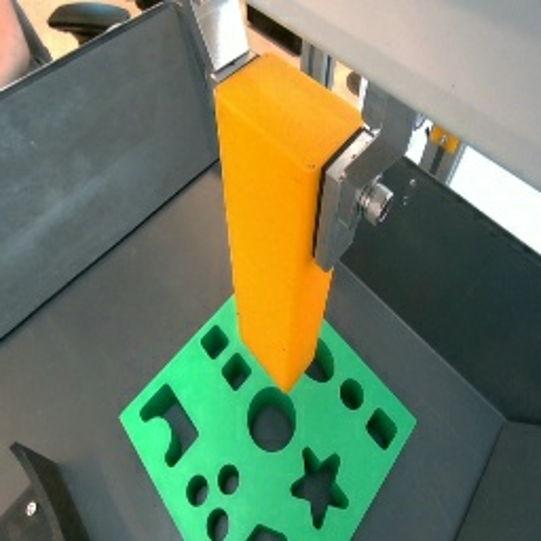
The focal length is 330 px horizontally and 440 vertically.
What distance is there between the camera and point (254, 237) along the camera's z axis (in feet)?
0.493

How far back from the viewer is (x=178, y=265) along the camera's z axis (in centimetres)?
50.2

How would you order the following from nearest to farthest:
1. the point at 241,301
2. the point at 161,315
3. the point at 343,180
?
the point at 343,180
the point at 241,301
the point at 161,315

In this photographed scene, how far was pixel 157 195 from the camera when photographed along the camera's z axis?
549 mm

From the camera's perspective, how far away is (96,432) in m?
0.396

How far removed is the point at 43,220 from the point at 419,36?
1.748ft

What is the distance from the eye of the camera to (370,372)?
37.4 cm

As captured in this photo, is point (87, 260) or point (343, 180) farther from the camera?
point (87, 260)

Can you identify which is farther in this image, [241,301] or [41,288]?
[41,288]

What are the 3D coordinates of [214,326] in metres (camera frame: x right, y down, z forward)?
(-0.061, 0.052, 0.404)

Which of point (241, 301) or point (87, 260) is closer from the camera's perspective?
point (241, 301)

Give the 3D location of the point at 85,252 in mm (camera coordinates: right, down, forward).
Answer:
(-272, -20, 498)

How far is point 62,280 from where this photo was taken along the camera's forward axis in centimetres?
48.4

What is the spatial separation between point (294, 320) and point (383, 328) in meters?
0.326

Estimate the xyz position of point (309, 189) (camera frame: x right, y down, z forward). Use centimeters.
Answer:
(1.5, -2.0, 10.9)

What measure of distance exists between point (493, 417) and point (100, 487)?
1.537 feet

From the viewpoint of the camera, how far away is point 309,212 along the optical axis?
11.7 cm

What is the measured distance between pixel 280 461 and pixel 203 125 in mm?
440

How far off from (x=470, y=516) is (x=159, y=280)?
44.2 centimetres

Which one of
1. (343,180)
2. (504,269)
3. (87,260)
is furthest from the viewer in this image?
(87,260)

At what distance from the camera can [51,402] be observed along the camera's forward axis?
1.354 ft

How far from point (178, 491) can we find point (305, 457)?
0.134 metres

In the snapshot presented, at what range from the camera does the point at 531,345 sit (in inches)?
13.80
